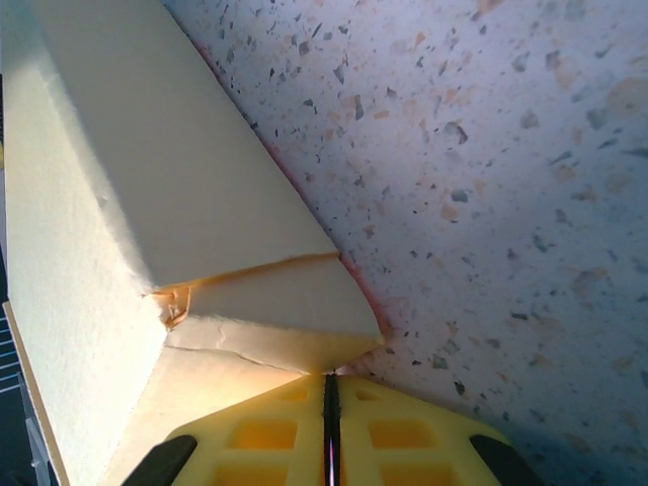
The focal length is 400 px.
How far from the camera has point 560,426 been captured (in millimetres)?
62

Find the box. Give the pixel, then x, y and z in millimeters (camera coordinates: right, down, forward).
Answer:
(152, 203), at (-30, -8, 69)

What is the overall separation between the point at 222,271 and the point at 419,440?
0.147 feet

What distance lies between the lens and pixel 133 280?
6.2cm

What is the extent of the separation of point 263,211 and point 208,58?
61 mm

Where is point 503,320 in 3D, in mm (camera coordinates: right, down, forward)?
(29, 12, 65)

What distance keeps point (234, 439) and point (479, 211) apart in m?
0.055

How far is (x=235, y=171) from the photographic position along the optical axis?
0.084m

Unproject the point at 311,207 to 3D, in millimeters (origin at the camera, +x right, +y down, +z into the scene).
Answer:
(-3, -9, 93)

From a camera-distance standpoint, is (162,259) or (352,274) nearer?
(162,259)

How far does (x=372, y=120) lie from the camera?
0.077m

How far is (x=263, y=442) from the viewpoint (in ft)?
0.231

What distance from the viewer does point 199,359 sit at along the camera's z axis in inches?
2.68

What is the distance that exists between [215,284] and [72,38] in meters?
0.066

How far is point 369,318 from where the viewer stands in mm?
83

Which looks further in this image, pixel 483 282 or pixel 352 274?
pixel 352 274

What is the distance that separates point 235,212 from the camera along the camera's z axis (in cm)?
7.6
